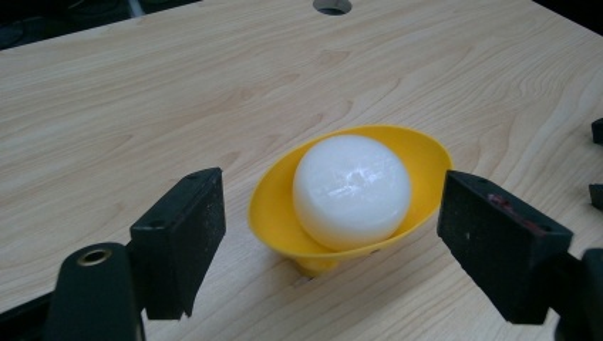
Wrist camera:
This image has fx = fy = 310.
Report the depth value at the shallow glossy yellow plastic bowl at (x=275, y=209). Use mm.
180mm
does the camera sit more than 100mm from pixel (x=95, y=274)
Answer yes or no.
No
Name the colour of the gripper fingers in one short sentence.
The gripper fingers are black.
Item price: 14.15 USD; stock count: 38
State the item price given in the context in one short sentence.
The item price is 14.15 USD.
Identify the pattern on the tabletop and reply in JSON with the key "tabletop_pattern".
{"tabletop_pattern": "wood grain"}
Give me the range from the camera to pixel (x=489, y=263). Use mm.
77mm
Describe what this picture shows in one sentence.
A glossy white ball sits in a shallow yellow dish on a light wooden table, between two black gripper fingers.
